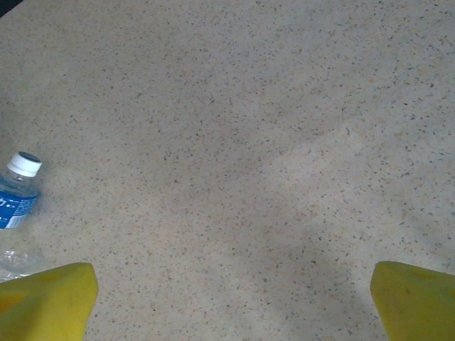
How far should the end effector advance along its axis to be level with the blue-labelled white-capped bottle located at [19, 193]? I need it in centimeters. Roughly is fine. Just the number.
22
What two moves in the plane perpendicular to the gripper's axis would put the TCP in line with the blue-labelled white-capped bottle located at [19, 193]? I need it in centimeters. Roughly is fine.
left: 26 and down: 10
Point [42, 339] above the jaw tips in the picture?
no
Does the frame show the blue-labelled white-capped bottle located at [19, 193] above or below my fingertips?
above
